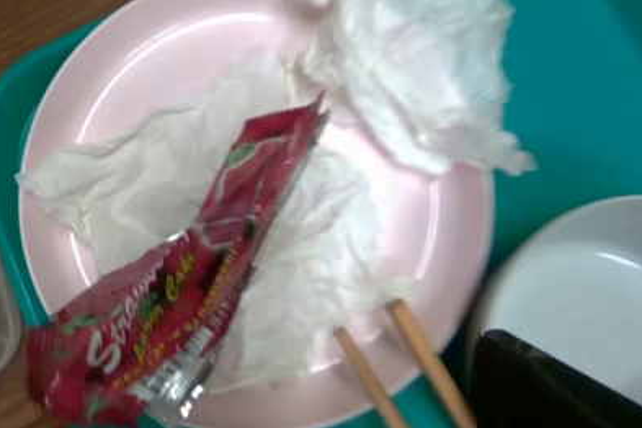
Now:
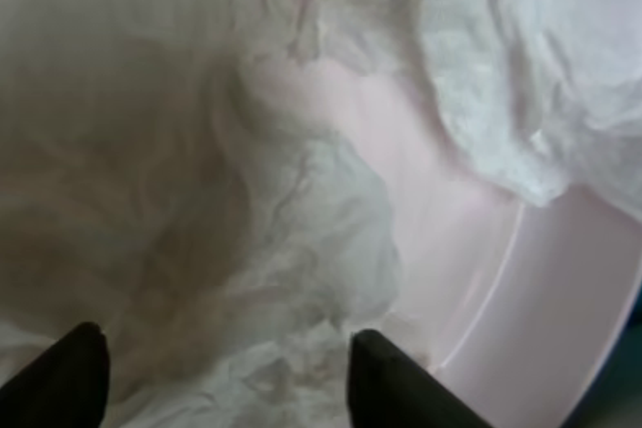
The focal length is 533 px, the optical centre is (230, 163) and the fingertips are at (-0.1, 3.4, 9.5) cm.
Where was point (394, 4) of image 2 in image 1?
[339, 92]
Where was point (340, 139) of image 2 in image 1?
[339, 156]
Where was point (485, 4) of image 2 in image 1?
[372, 84]
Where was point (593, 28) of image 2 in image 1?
[423, 88]
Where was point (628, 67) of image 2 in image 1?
[445, 101]
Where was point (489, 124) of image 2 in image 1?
[400, 139]
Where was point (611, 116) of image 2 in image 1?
[444, 121]
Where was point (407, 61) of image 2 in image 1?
[356, 117]
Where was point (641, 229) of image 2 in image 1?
[480, 171]
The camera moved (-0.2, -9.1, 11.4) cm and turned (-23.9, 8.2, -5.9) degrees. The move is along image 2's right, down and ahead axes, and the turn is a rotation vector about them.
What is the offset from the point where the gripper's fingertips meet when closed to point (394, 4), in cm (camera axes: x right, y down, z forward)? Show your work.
In image 1: (339, 92)
Lens distortion: small
With the camera's turn undone = (339, 92) rotated by (23.9, -8.2, 5.9) degrees = (291, -149)
Shift in y = -149 - 4 = -153 px
Pixels from centre = -149 - 163 = -312 px
Depth = (focal length * move down - pixels from centre * move ahead) / shift = (533 * (-9.1) - (-312) * 11.4) / (-153) = (-4850.3 - (-3556.8)) / (-153) = -1293.5 / (-153) = 8.5 cm
Right of the camera = (x - centre x) * depth / focal length = (394 - 230) * 8.5 / 533 = 2.6 cm
Down from the camera = (y - centre y) * depth / focal length = (4 - 163) * 8.5 / 533 = -2.5 cm
From the fingertips = (right, down, depth) - fingertips = (2.6, -2.5, 8.5) - (-0.1, 3.4, 9.5) = (2.7, -5.9, -1.0) cm
Between the fingers? no
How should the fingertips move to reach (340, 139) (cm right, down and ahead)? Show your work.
In image 1: (339, 156)
Lens distortion: small
With the camera's turn undone = (339, 156) rotated by (23.9, -8.2, 5.9) degrees = (279, -70)
Shift in y = -70 - 139 = -209 px
Pixels from centre = -70 - 163 = -233 px
Depth = (focal length * move down - pixels from centre * move ahead) / shift = (533 * (-9.1) - (-233) * 11.4) / (-209) = (-4850.3 - (-2656.2)) / (-209) = -2194.1 / (-209) = 10.5 cm
Right of the camera = (x - centre x) * depth / focal length = (340 - 230) * 10.5 / 533 = 2.2 cm
Down from the camera = (y - centre y) * depth / focal length = (139 - 163) * 10.5 / 533 = -0.5 cm
From the fingertips = (right, down, depth) - fingertips = (2.2, -0.5, 10.5) - (-0.1, 3.4, 9.5) = (2.3, -3.9, 1.0) cm
Between the fingers? no
